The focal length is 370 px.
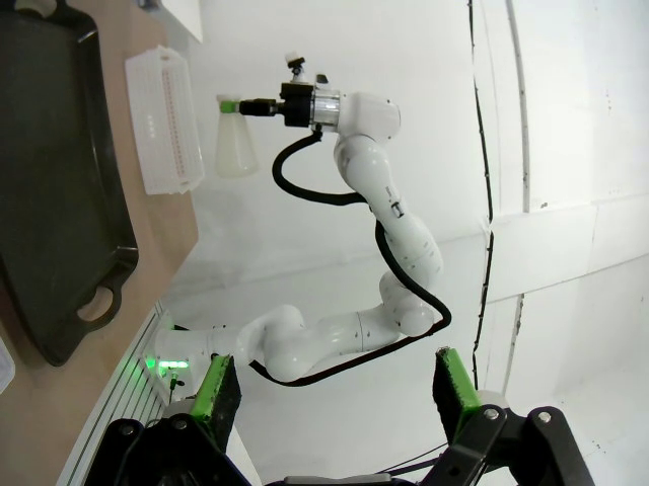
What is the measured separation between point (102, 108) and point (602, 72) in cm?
226.1

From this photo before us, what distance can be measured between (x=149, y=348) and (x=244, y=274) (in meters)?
0.837

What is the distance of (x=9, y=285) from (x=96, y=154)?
263 mm

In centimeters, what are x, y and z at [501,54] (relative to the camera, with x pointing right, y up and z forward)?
(82.2, 90.1, 140.9)

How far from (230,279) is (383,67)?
1177mm

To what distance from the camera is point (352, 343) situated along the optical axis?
85.1cm

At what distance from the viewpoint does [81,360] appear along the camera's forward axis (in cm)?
34.8

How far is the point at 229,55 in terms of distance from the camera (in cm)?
131.2

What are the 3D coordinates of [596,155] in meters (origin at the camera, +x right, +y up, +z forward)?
(1.501, 0.510, 1.594)

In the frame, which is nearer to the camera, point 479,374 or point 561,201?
point 561,201

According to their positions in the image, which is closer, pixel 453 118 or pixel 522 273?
pixel 453 118

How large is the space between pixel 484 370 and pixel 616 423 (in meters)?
1.158

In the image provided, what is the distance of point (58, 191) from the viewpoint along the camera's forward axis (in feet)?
1.146

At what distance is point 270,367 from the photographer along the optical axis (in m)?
0.858

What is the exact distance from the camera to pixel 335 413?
1855mm

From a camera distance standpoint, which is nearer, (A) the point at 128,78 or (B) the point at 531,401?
(A) the point at 128,78

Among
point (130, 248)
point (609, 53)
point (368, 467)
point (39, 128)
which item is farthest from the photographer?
point (368, 467)

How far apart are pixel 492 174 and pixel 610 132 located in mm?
893

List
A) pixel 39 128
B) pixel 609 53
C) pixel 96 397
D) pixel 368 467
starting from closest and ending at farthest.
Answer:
pixel 39 128
pixel 96 397
pixel 609 53
pixel 368 467

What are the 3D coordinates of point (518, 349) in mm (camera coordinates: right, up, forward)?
(1148, -605, 1915)

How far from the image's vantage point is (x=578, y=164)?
1.601m

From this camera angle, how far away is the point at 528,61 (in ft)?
4.677

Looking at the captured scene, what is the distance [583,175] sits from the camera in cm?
162.3
